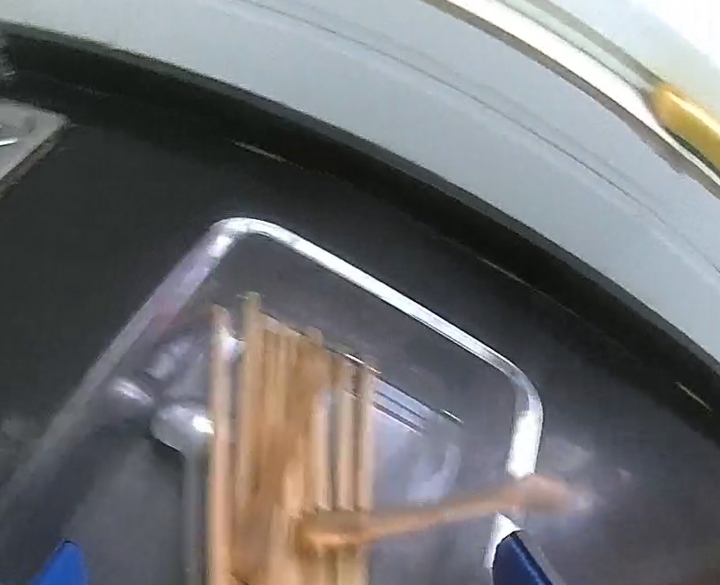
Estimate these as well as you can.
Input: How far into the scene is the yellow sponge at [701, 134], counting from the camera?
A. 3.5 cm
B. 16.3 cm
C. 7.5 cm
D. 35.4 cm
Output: D
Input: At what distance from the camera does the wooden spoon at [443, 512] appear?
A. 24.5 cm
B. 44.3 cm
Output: A
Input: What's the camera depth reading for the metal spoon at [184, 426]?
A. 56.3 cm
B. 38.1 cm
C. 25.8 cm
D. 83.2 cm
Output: C
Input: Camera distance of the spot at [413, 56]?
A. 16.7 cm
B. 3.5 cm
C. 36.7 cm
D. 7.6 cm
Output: C
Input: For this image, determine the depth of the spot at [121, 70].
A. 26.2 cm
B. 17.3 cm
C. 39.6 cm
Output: C
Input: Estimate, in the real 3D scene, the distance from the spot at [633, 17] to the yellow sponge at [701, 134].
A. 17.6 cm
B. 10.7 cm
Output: B
